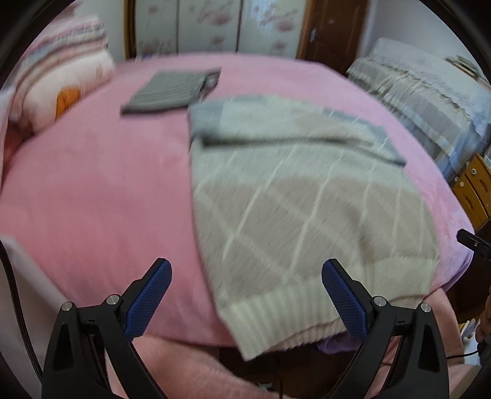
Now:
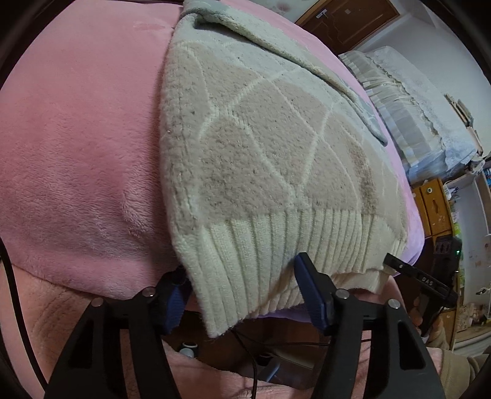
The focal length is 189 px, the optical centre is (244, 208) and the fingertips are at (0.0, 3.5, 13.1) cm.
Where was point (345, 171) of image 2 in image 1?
[337, 237]
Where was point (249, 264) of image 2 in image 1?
[263, 318]
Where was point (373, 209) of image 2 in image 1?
[370, 257]
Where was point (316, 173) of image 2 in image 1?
[304, 254]
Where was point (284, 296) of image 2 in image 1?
[303, 334]
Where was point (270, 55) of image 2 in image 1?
[266, 150]
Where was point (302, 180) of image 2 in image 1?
[292, 263]
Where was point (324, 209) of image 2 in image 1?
[314, 276]
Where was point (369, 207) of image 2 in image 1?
[367, 257]
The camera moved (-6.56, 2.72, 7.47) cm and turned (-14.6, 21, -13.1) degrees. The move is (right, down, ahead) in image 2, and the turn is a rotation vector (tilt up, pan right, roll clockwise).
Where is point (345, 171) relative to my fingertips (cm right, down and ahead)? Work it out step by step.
Match in image 1: (337, 237)
Lens distortion: large, but it has little effect on this depth
With the camera's turn undone = (337, 237) rotated by (14.6, -21, 13.1) degrees = (258, 199)
Parallax in x = 258 - 345 = -87 px
Pixels from centre = 258 - 244 = 14 px
Depth = (focal length * move right - pixels from centre * move ahead) / parallax = (189 * (-6.56) - 14 * 7.47) / (-87) = (-1239.84 - 104.58) / (-87) = -1344.42 / (-87) = 15.5 cm
Right of the camera: about 9.4 cm
Down from the camera: about -3.4 cm
Offset = (right, down, depth) - fingertips = (9.4, -3.4, 15.5) - (0.0, 3.5, 13.1) = (9.4, -6.9, 2.4) cm
If I closed now, would that point be between the fingertips? no
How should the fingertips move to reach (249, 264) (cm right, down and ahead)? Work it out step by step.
Match in image 1: (263, 318)
Lens distortion: large, but it has little effect on this depth
With the camera's turn undone = (263, 318) rotated by (14.6, -21, 13.1) degrees = (175, 258)
Parallax in x = 175 - 249 = -74 px
Pixels from centre = 175 - 244 = -69 px
Depth = (focal length * move right - pixels from centre * move ahead) / parallax = (189 * (-6.56) - (-69) * 7.47) / (-74) = (-1239.84 - (-515.43)) / (-74) = -724.41 / (-74) = 9.8 cm
Right of the camera = (x - centre x) * depth / focal length = (249 - 244) * 9.8 / 189 = 0.3 cm
Down from the camera = (y - centre y) * depth / focal length = (264 - 208) * 9.8 / 189 = 2.9 cm
Offset = (right, down, depth) - fingertips = (0.3, 2.9, 9.8) - (0.0, 3.5, 13.1) = (0.3, -0.6, -3.3) cm
If I closed now, would that point be between the fingertips? maybe
